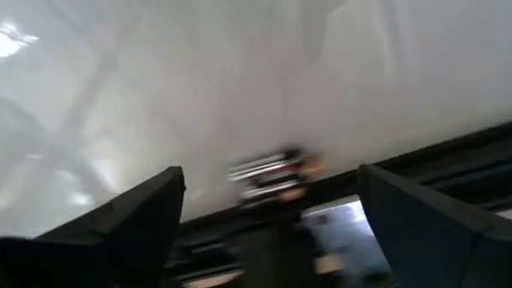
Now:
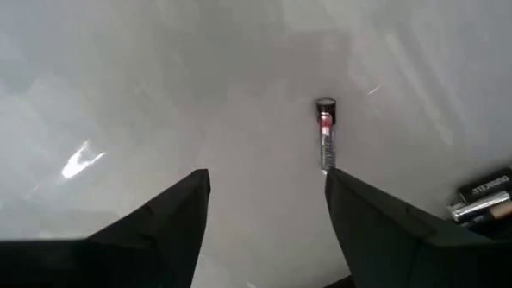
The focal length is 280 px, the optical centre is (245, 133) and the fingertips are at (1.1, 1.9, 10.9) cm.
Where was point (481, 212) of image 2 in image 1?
[270, 195]
